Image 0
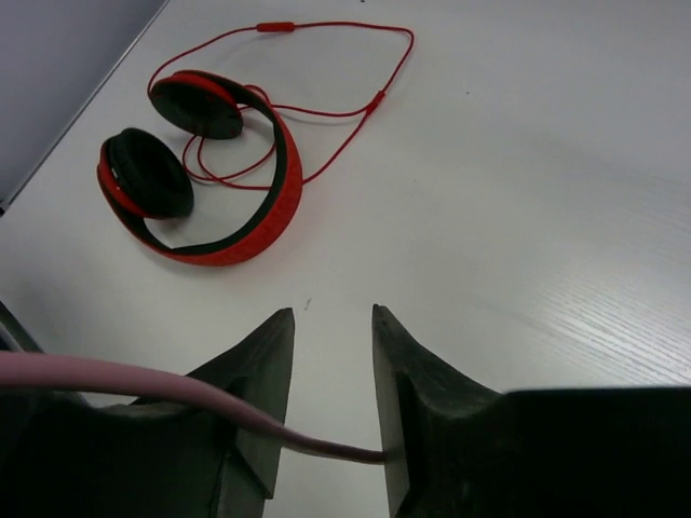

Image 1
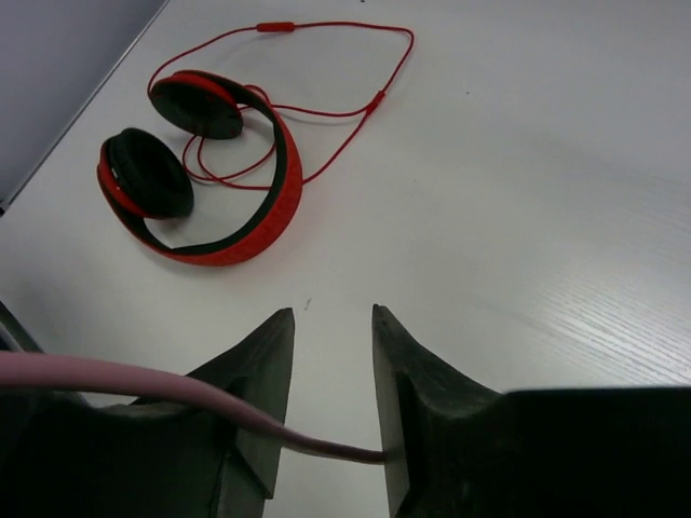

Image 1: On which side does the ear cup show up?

left

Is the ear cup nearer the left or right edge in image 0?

left

